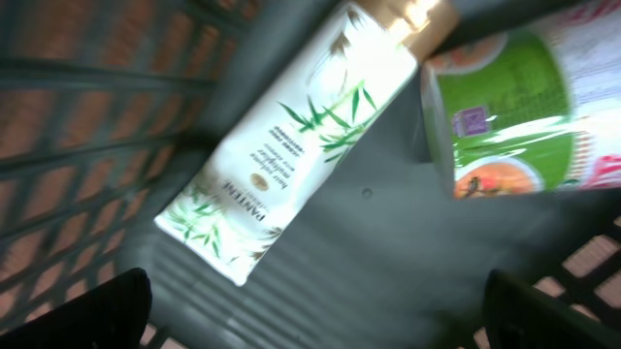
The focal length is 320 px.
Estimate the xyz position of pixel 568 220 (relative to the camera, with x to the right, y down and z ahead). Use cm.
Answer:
(15.5, 2.7, 18.8)

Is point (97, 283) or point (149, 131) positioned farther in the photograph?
point (97, 283)

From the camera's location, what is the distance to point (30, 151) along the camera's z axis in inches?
4.05

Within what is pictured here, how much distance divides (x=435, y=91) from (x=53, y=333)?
14.7 cm

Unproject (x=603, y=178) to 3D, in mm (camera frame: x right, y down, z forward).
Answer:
(119, 1, 127)

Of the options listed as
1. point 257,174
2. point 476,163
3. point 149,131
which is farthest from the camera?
point 257,174

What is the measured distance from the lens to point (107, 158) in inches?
5.58

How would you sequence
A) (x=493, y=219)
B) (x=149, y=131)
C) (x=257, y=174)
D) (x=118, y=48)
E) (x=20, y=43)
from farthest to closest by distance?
(x=493, y=219) → (x=257, y=174) → (x=149, y=131) → (x=118, y=48) → (x=20, y=43)

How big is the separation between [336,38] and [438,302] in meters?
0.19

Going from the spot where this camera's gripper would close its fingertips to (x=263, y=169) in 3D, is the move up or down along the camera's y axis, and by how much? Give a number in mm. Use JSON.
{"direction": "up", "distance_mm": 37}

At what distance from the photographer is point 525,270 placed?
201mm

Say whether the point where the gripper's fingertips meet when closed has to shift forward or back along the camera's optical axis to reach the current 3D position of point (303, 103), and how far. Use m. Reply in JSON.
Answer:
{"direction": "forward", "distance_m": 0.059}

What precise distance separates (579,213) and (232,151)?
0.21 m

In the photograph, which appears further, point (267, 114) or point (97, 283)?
point (97, 283)

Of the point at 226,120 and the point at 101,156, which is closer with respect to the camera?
the point at 101,156

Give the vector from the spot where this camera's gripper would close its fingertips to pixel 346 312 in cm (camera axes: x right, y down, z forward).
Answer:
(2.7, 6.9, 14.1)

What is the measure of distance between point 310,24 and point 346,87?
5.6 cm

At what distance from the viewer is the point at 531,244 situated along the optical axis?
0.20 m

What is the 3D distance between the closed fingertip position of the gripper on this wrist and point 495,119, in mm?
96

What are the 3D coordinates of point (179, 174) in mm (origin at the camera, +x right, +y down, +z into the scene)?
(-88, -1, 208)

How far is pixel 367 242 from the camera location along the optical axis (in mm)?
217

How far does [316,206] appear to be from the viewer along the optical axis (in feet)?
0.70

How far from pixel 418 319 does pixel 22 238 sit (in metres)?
0.24

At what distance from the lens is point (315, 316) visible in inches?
9.49

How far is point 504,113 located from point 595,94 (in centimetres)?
2.9

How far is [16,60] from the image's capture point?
8.0 cm

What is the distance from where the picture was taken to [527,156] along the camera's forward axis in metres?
0.12
